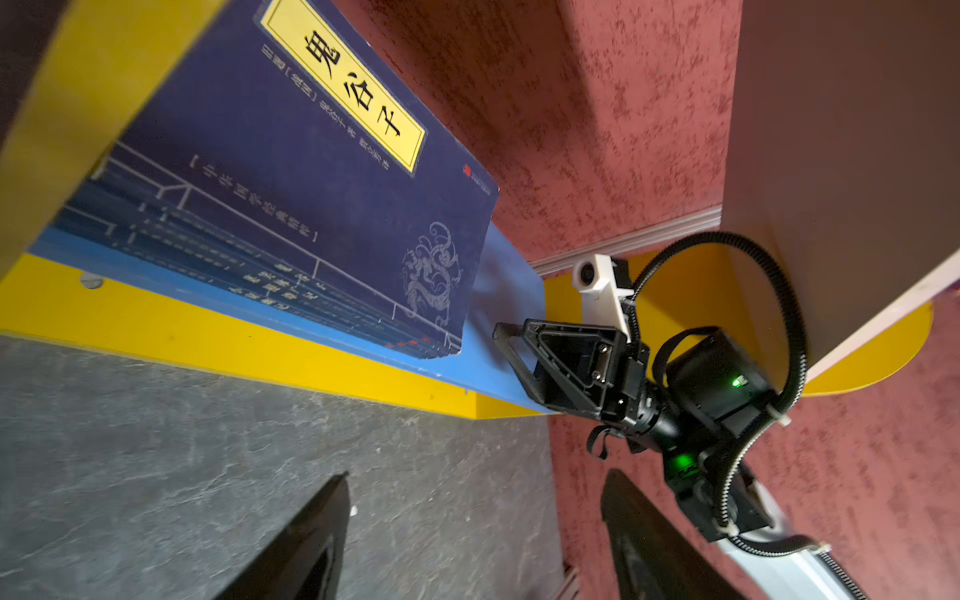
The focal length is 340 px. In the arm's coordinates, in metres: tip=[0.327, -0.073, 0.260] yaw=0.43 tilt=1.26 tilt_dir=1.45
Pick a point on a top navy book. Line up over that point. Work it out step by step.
Top navy book: pixel (281, 140)
Where the gripper would land: (128, 492)
Gap right in the picture ≈ -0.049 m, ignoring height (the point only appears right of the landing spot because of the viewpoint)
Gap up in the picture ≈ 0.124 m
Picture right, in the arm's axes = (cos(yaw), sin(yaw)) = (cos(0.43), sin(0.43)) = (0.909, 0.417)
Picture up, in the arm's axes = (-sin(yaw), cos(yaw)) = (-0.417, 0.909)
Move = gap right × picture right + gap up × picture up = -0.049 × (0.909, 0.417) + 0.124 × (-0.417, 0.909) = (-0.096, 0.092) m
New position = tip + move = (0.327, -0.073) + (-0.096, 0.092) = (0.231, 0.019) m
Length of the move = √((-0.096)² + 0.092²) = 0.133 m
Lined up already (within 0.02 m)? 0.133 ≥ 0.02, so no
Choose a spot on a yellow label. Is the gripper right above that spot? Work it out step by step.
Yellow label: pixel (291, 21)
Where the gripper would land: (128, 492)
Gap right in the picture ≈ -0.064 m, ignoring height (the point only appears right of the landing spot because of the viewpoint)
Gap up in the picture ≈ 0.175 m
Picture right, in the arm's axes = (cos(yaw), sin(yaw)) = (cos(0.43), sin(0.43)) = (0.909, 0.417)
Picture up, in the arm's axes = (-sin(yaw), cos(yaw)) = (-0.417, 0.909)
Move = gap right × picture right + gap up × picture up = -0.064 × (0.909, 0.417) + 0.175 × (-0.417, 0.909) = (-0.131, 0.132) m
New position = tip + move = (0.327, -0.073) + (-0.131, 0.132) = (0.196, 0.059) m
Length of the move = √((-0.131)² + 0.132²) = 0.186 m
Lined up (within 0.02 m)? 0.186 ≥ 0.02, so no
